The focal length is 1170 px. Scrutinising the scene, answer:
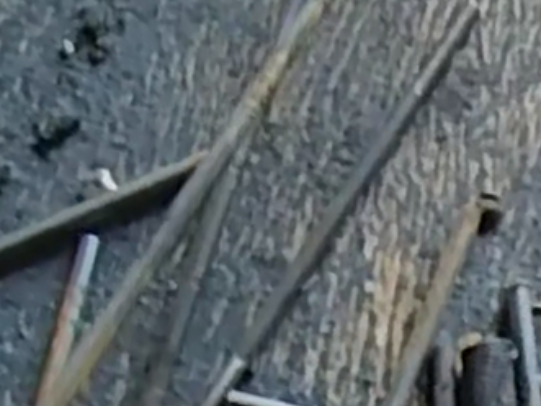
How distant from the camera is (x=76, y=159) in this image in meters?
0.65

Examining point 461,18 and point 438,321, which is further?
point 461,18

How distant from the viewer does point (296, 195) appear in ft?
2.05

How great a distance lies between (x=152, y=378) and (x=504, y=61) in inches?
10.08

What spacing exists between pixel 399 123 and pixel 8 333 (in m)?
0.23

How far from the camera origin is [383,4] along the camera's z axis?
0.66 metres

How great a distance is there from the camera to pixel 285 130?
25.33 inches

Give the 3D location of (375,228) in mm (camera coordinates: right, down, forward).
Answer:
(55, 13, 615)

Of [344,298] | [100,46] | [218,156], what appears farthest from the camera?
[100,46]

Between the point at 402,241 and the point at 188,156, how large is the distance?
4.92 inches

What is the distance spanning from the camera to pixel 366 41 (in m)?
0.66

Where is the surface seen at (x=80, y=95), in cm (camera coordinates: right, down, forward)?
(-10.6, -6.0, 66.2)

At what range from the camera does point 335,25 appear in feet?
2.17

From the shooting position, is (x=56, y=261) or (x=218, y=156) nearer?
(x=218, y=156)

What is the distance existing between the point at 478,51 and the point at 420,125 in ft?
0.18

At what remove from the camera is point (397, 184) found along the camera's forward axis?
2.042 ft

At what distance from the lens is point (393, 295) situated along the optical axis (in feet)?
1.97

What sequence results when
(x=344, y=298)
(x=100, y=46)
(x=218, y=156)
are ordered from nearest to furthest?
(x=218, y=156) → (x=344, y=298) → (x=100, y=46)

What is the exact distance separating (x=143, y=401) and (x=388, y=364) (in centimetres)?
12.4

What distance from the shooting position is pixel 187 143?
2.116ft

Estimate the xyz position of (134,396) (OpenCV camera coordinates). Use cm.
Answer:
(-6.9, 9.8, 59.5)

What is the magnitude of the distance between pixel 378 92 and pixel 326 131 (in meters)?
0.04

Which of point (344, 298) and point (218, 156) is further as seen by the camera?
point (344, 298)
